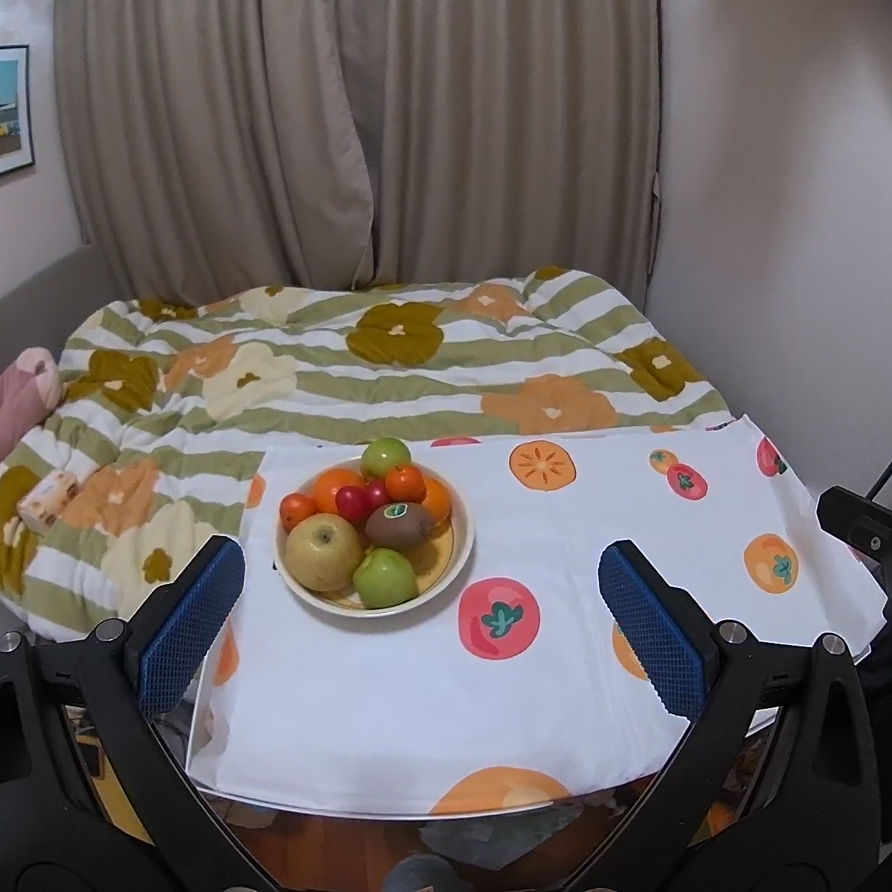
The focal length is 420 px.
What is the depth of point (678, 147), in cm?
100.3
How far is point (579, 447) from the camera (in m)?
0.519
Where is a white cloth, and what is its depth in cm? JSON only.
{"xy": [344, 716], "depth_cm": 27.7}
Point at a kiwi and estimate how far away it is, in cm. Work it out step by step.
Pixel: (401, 525)
Edge pixels: (365, 526), (433, 526)
Size in pixels = 433 − 365 = 68 px
True size ≈ 6.1 cm
Distance from the camera = focal length × true size / size in pixels = 420 × 6.1 / 68 = 37.7 cm
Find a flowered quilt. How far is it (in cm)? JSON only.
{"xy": [177, 398], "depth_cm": 91.7}
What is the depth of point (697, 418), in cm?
75.4
